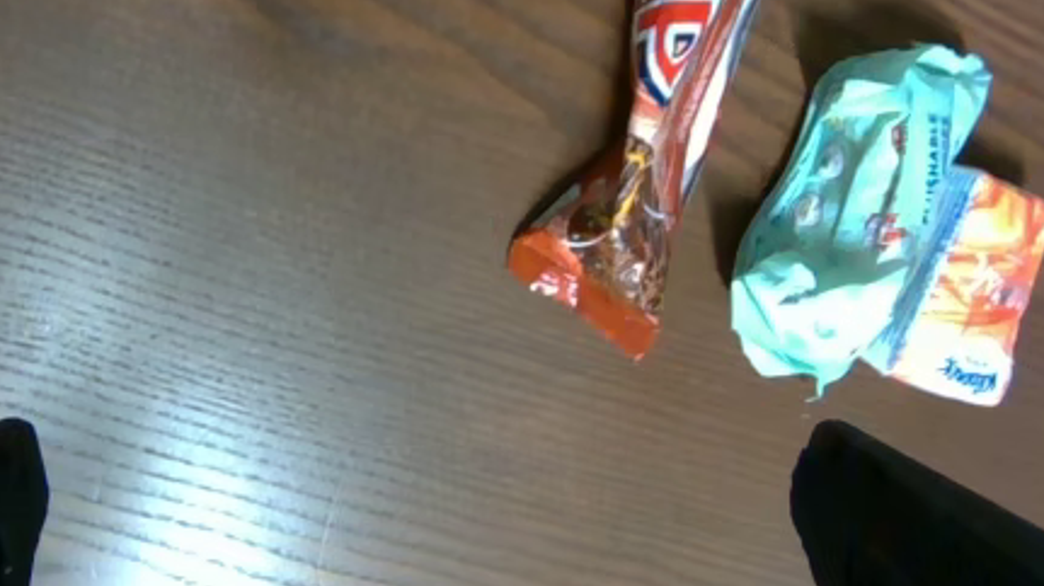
depth to the teal packet located at [834, 243] (inches) = 9.6
longest extent of the teal packet located at [834, 243] (inches) = 4.5
